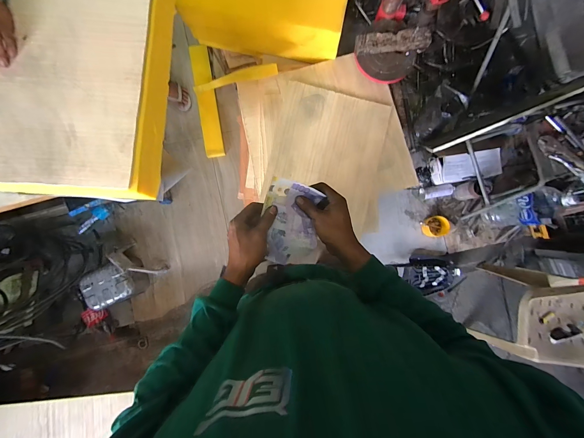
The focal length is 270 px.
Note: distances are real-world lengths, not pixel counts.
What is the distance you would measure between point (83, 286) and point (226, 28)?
142.5cm

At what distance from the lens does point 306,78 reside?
117.9 centimetres

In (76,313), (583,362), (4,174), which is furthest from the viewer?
(76,313)

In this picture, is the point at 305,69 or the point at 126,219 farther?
the point at 126,219

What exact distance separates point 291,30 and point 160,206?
1.132 meters

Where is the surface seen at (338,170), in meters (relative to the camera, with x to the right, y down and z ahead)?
(0.200, -0.209, 1.157)

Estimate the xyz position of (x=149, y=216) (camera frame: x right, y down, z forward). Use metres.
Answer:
(-0.833, -0.015, 1.567)

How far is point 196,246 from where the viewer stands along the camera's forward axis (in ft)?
5.155

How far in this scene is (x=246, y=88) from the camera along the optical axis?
3.955 ft

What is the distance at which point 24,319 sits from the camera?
123.9cm

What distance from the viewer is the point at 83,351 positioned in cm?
157.3

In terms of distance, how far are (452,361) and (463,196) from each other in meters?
1.526

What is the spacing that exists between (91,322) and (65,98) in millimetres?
1296

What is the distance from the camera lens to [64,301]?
1.455m

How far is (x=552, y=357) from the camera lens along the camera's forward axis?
127.0 cm

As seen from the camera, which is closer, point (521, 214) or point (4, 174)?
point (4, 174)

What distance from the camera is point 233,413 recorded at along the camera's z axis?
0.223 meters

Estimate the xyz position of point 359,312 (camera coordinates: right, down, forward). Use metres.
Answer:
(0.091, 0.127, 0.366)

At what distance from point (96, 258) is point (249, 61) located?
1412 mm

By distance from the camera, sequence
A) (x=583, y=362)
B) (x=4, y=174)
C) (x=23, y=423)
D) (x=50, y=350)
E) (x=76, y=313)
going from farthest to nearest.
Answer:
(x=50, y=350) → (x=76, y=313) → (x=583, y=362) → (x=23, y=423) → (x=4, y=174)

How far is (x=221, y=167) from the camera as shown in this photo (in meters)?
1.570

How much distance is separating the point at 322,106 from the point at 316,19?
0.328 m

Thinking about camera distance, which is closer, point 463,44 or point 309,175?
point 309,175
